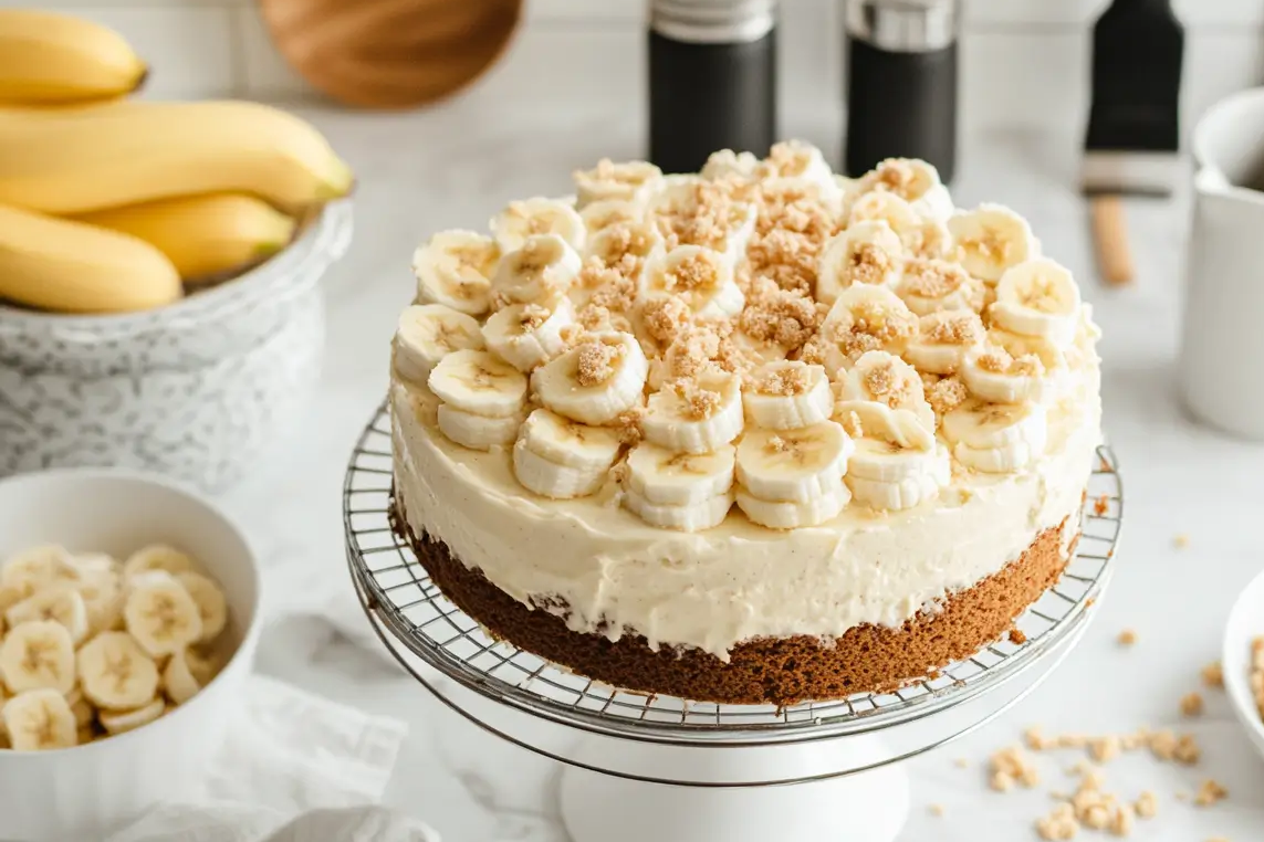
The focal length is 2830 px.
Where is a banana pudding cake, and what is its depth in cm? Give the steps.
Position in the image: (747, 428)
Edge pixels: (396, 428), (1097, 422)
Span in the image = √((1097 − 396)² + (428 − 422)²) = 701 px
Physical span ≈ 22.1 cm
Distance from the camera = focal length × physical span / span in the image = 2830 × 22.1 / 701 = 89.2 cm
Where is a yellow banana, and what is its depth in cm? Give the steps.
Position in the image: (202, 230)
Edge pixels: (74, 219), (293, 233)
Span in the image = √((293 − 74)² + (233 − 219)²) = 219 px
Physical span ≈ 8.3 cm
Distance from the camera = focal length × physical span / span in the image = 2830 × 8.3 / 219 = 107.3 cm
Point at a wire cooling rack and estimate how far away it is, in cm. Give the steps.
Position in the image: (669, 714)
Edge pixels: (366, 608), (1050, 649)
Span in the image = √((1050 − 366)² + (649 − 608)²) = 685 px
Physical span ≈ 22.4 cm
Distance from the camera = focal length × physical span / span in the image = 2830 × 22.4 / 685 = 92.5 cm
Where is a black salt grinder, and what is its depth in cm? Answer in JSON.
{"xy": [711, 60], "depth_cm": 118.8}
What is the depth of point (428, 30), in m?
1.29
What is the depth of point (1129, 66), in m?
1.23
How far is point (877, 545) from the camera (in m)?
0.87
